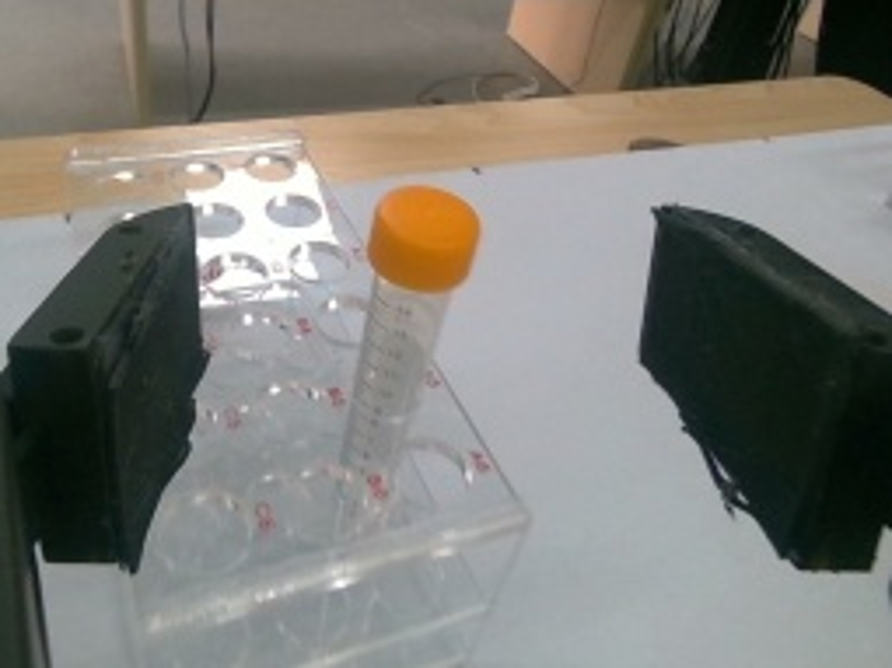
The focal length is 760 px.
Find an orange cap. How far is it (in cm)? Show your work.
Location: (425, 222)
Endpoints: (372, 225), (474, 251)
Size in pixels = √((474 - 372)² + (251 - 225)²) = 105 px
True size ≈ 2.0 cm
Distance = focal length · true size / size in pixels = 760 · 2.0 / 105 = 14.5 cm
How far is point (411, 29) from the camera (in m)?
2.295
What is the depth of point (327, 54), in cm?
208.9
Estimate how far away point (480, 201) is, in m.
0.369
